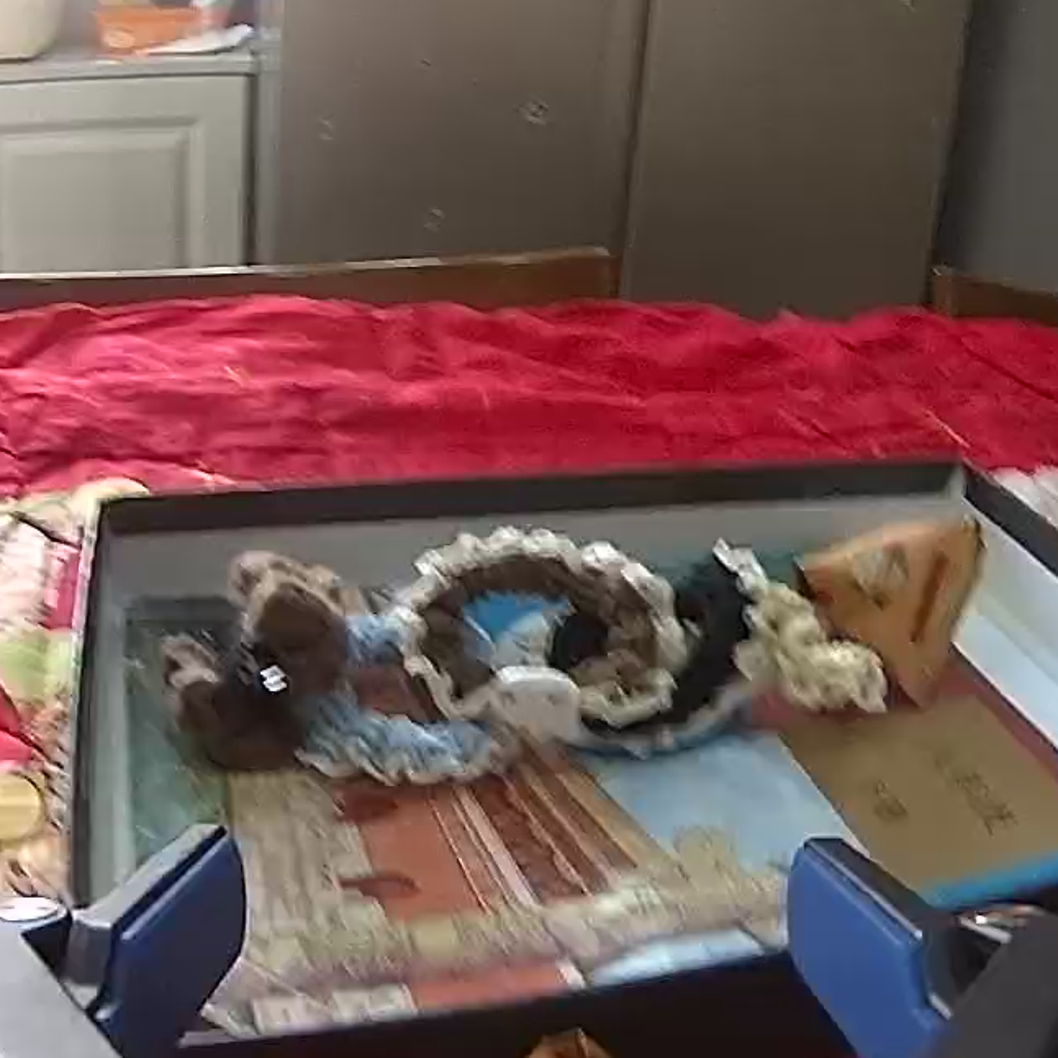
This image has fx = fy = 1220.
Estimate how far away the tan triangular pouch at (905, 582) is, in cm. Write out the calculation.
Physical size ~ 4.8 cm
Opposite edges: (875, 528), (951, 662)
Size in pixels = sqrt((951 - 875)**2 + (662 - 528)**2) = 154 px
Depth = focal length * physical size / size in pixels = 1220 * 4.8 / 154 = 38.0 cm
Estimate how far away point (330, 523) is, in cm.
38.8
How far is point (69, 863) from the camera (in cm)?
22.7
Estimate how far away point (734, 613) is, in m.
0.33
